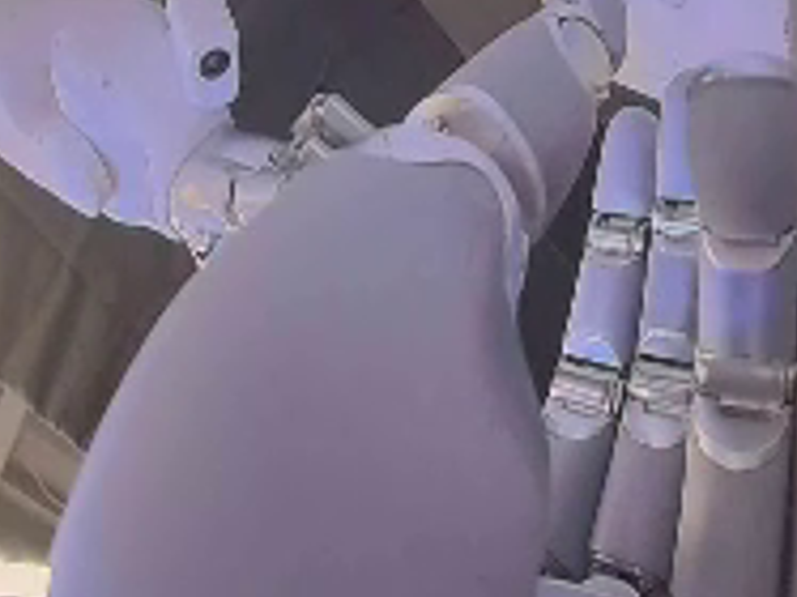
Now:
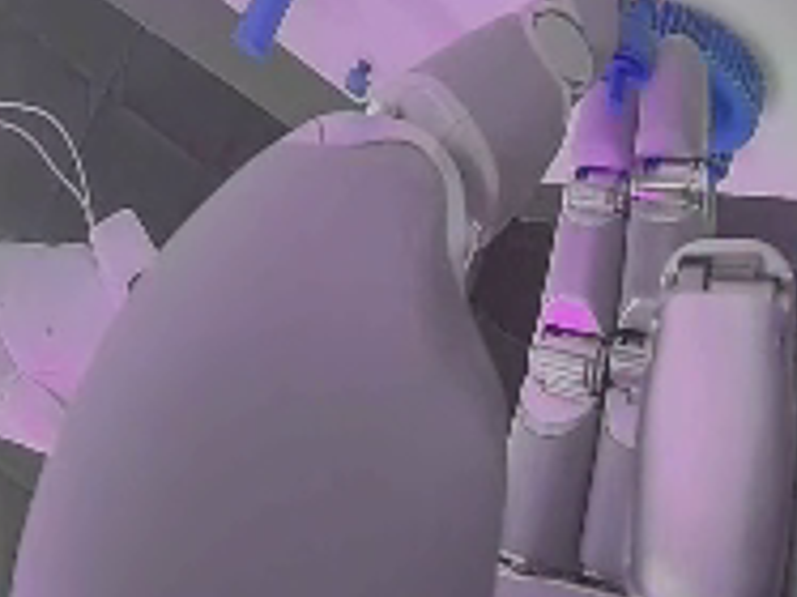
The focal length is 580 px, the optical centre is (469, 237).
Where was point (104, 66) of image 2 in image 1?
out of view
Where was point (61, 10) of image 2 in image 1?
out of view
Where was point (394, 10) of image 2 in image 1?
out of view
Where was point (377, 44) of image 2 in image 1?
out of view
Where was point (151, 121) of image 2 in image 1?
out of view
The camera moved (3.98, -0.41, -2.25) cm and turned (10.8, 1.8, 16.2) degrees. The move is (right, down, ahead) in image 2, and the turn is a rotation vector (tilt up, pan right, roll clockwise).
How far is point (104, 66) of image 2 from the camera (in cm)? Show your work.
In image 1: out of view, so can't triangulate
Estimated depth ≈ 110.0 cm
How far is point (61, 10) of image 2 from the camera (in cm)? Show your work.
In image 1: out of view, so can't triangulate
Estimated depth ≈ 105.7 cm
